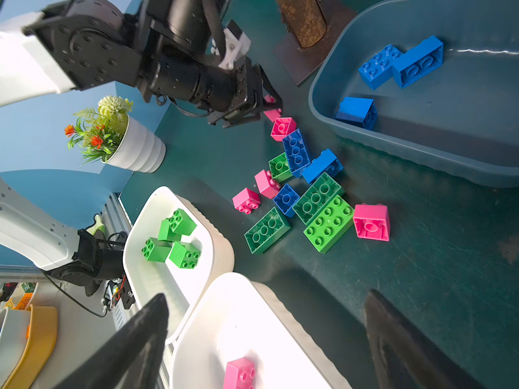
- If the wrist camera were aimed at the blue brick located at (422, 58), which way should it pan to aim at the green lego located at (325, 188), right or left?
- left
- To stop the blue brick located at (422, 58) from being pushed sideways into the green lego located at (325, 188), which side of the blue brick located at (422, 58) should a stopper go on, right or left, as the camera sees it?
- left
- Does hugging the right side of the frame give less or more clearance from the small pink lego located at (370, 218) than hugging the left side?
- less
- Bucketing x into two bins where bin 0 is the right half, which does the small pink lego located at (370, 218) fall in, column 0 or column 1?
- column 0
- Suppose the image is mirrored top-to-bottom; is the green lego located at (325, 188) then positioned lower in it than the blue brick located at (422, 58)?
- no
